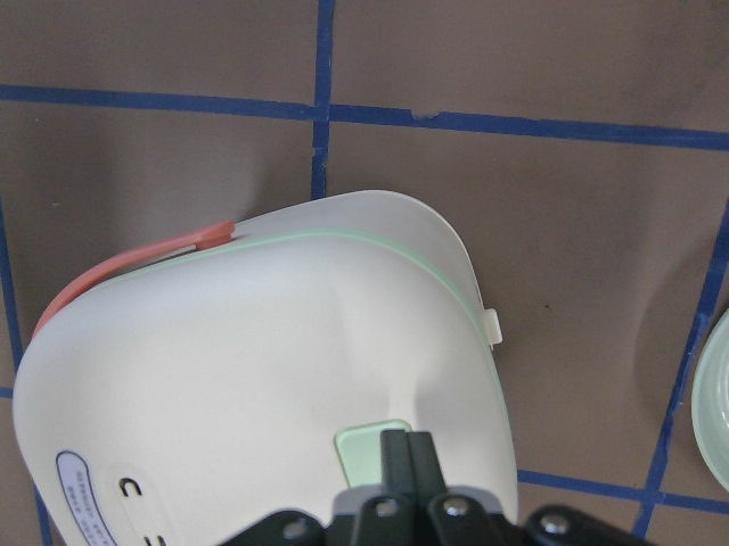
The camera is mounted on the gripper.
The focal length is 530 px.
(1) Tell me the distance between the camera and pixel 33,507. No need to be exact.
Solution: Roughly 47 cm.
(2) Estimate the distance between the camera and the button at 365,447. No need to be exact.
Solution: Close to 17 cm.
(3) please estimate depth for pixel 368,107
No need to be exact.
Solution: I'd estimate 32 cm.
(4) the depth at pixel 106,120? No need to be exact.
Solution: It's roughly 35 cm from the lens.
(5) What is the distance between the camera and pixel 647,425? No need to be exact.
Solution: It's 35 cm away.
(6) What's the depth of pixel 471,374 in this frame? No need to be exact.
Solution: Somewhere near 17 cm.
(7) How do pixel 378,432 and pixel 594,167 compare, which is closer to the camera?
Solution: Pixel 378,432, I think.
